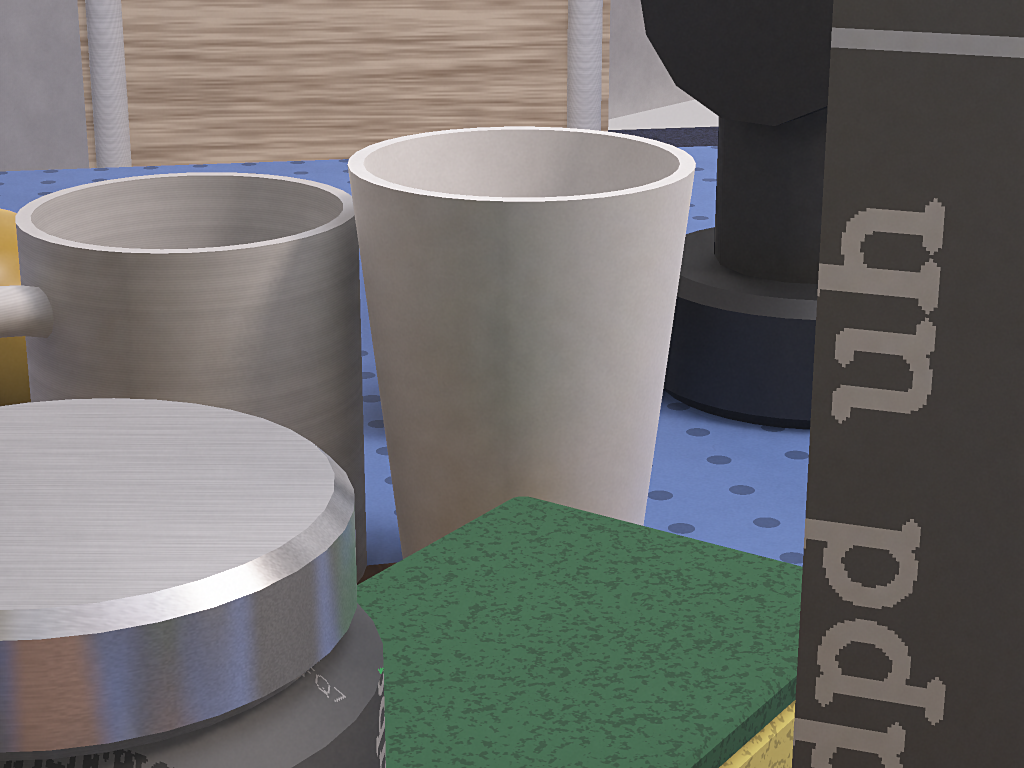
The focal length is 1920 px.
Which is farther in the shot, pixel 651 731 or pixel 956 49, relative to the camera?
pixel 651 731

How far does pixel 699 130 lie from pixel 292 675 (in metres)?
4.75

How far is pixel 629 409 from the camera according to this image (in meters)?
0.37

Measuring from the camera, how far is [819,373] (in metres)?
0.19

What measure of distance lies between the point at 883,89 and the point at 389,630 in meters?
0.14

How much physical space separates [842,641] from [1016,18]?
0.07m

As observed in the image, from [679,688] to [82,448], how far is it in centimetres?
10.8

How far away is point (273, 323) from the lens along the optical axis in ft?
1.21

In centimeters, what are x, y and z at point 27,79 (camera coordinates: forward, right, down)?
(363.6, -91.5, -57.5)

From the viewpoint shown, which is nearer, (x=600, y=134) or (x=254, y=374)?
(x=254, y=374)

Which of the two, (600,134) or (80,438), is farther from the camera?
(600,134)

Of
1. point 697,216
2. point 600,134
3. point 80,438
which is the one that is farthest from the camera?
point 697,216

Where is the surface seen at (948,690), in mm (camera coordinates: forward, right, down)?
(197, 45, 31)

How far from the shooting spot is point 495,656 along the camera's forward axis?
0.29 metres

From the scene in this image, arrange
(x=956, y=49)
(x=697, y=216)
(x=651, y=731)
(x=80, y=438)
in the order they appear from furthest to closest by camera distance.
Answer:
(x=697, y=216), (x=651, y=731), (x=80, y=438), (x=956, y=49)

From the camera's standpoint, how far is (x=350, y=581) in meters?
0.20

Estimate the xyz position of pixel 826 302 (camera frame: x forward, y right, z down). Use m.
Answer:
(0.189, 0.031, -0.008)

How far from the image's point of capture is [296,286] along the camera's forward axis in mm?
369

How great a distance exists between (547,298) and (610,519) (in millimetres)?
42

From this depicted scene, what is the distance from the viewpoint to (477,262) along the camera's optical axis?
34.6cm

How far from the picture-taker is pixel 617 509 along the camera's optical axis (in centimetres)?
37.6

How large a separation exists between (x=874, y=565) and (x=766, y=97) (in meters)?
0.30

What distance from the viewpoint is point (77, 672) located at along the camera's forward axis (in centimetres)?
17.0
